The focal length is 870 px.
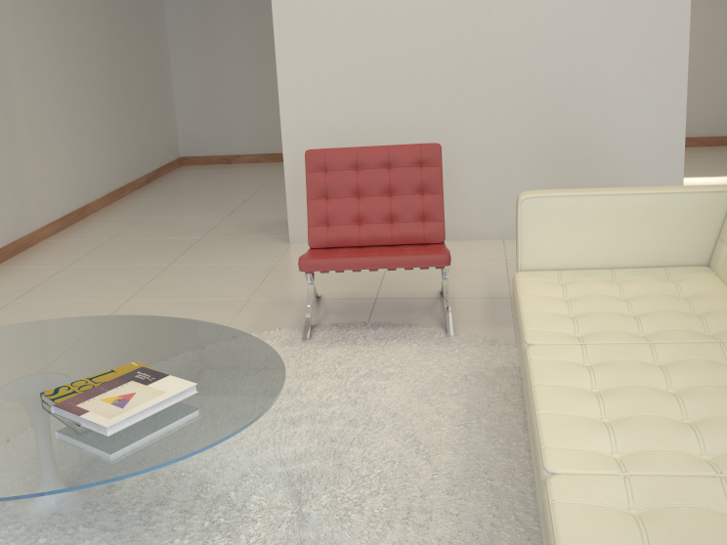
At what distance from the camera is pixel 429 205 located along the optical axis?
171 inches

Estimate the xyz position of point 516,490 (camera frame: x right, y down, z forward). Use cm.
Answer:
(47, 67, 273)

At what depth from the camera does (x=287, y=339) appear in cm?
407

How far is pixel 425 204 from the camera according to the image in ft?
14.3

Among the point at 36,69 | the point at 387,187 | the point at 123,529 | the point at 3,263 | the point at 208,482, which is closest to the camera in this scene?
the point at 123,529

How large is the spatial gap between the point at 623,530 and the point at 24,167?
5344 millimetres

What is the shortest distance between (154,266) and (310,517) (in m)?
3.15

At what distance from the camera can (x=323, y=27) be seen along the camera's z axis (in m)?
5.37

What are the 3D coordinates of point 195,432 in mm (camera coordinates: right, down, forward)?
(-451, 429, 2318)

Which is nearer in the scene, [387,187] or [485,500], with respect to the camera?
[485,500]

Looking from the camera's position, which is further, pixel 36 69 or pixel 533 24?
pixel 36 69

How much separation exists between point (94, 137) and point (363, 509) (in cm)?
539

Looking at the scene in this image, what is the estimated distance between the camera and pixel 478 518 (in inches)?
102

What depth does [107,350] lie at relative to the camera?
2934 millimetres

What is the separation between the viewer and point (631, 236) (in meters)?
3.38

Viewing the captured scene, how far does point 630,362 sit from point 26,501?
1.92 metres

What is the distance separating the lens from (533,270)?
11.4 ft

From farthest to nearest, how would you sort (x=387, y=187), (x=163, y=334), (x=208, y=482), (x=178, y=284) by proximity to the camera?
(x=178, y=284) > (x=387, y=187) > (x=163, y=334) > (x=208, y=482)

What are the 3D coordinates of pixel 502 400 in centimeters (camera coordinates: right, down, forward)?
(52, 48, 333)

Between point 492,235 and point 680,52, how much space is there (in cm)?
155

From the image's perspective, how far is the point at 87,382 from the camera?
2607mm

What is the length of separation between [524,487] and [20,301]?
10.9 ft
